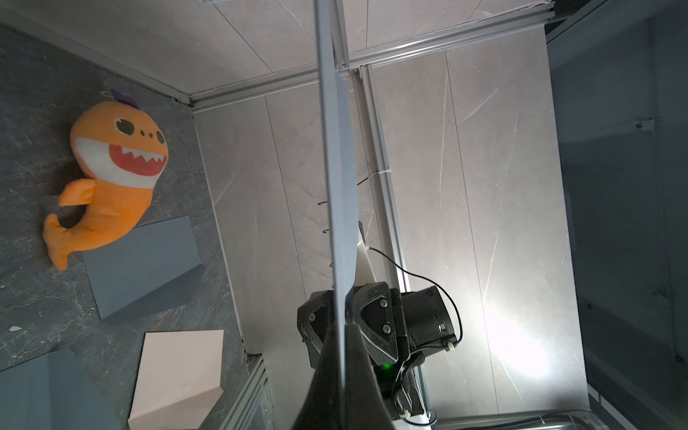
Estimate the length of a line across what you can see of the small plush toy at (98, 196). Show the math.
Physical span ≈ 21.6 cm
Edge pixels: (77, 250), (136, 103)
Span in pixels = √((136 - 77)² + (250 - 103)²) = 158 px
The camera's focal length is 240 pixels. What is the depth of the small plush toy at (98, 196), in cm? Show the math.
Depth = focal length × physical span / span in pixels = 240 × 21.6 / 158 = 32.8 cm
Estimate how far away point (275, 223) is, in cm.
72.5
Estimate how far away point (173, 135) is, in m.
0.556
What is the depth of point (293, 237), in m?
0.723
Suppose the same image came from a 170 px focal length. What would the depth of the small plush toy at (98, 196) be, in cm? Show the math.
Depth = focal length × physical span / span in pixels = 170 × 21.6 / 158 = 23.2 cm
